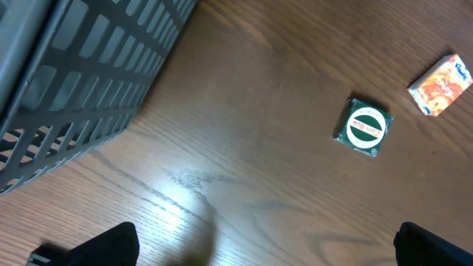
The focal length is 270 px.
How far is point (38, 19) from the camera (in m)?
0.108
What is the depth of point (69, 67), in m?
0.150
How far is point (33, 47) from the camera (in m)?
0.115
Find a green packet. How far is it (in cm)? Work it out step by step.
Position in the image: (362, 132)
Opposite edges: (354, 148), (372, 106)
Apparent size = sqrt((372 - 354)^2 + (148 - 106)^2) = 46 px
Physical size: about 6.1 cm
Depth = focal length * physical size / apparent size = 270 * 6.1 / 46 = 35.8 cm
